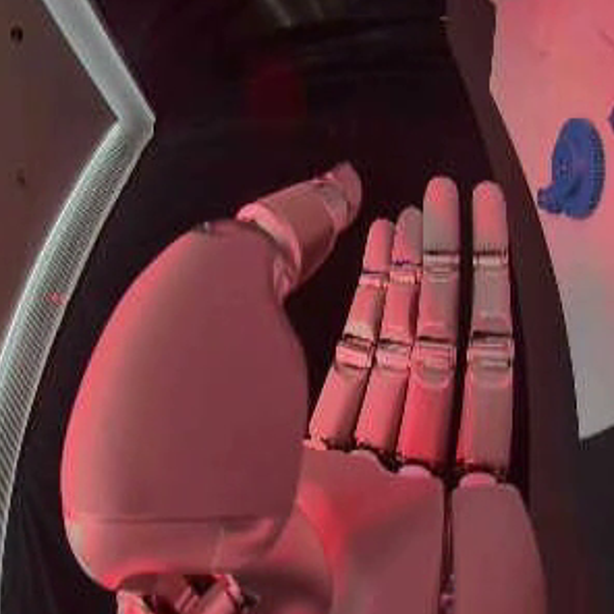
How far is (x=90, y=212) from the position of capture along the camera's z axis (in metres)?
1.22

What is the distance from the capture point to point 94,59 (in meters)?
1.16

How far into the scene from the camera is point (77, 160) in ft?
3.84

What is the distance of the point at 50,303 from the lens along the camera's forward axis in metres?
1.03

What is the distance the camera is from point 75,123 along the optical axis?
1.13 m

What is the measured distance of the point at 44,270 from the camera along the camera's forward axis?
39.71 inches

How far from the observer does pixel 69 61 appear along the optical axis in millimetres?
1015

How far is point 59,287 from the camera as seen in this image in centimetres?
107.1

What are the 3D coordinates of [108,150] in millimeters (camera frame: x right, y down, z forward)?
(-1192, -746, 1312)

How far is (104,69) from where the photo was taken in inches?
48.78

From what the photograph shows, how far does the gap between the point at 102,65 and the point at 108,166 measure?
0.60 meters

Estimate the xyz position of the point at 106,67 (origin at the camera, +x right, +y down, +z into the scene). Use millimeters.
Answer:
(-1293, -1235, 1251)

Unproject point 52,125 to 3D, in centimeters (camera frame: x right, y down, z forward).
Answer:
(-139.6, -78.4, 100.8)
